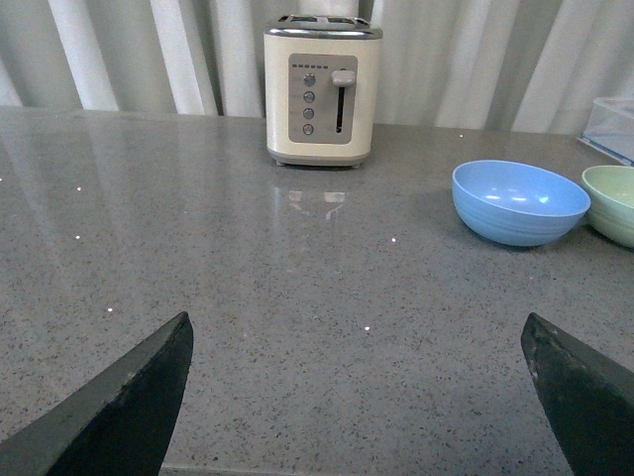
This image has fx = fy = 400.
if the hand moves 30 centimeters straight ahead, does it still fall short of the cream toaster
(yes/no)
yes
what depth is the blue bowl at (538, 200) at
Reply in plain English.
From the look of it, the blue bowl is 45 centimeters from the camera.
in my own camera frame should I move up or down so I'm pointing straight at the cream toaster
Reply in plain English.
For the fingers to point right at the cream toaster, the wrist-cam view says move up.
What lateral correction lines the TCP up with the blue bowl? Reply in plain English.
The horizontal offset in the image from the tool tip to the blue bowl is 25 centimeters right.
